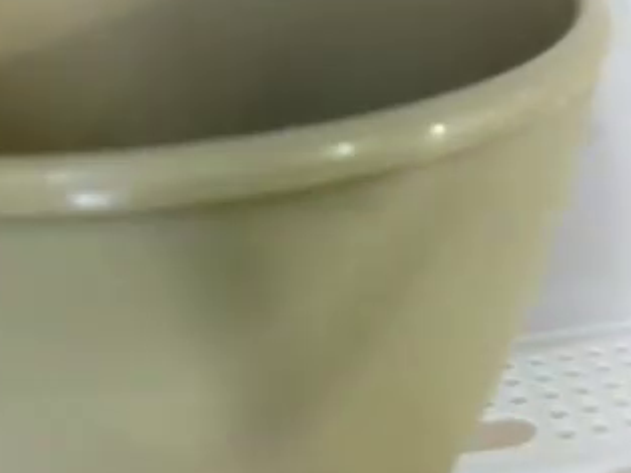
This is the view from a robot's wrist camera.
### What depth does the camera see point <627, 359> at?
around 26.3 cm

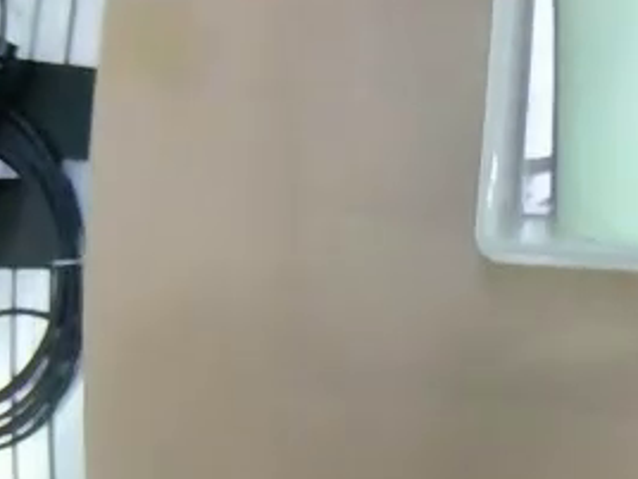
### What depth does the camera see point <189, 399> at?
around 37.9 cm

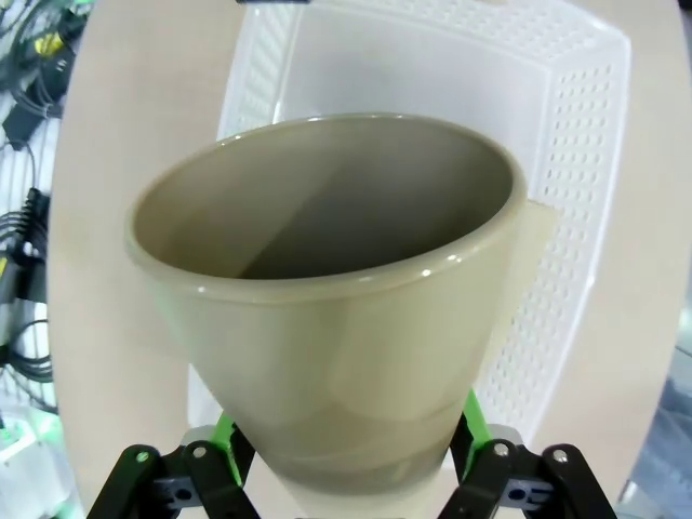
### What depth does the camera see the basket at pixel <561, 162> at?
around 23.0 cm

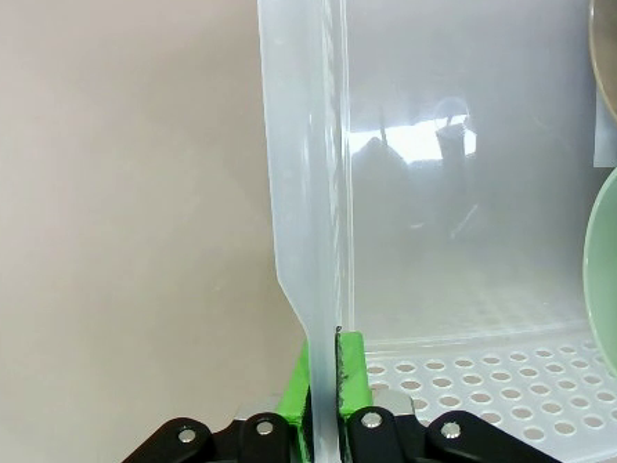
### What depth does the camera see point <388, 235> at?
around 22.2 cm

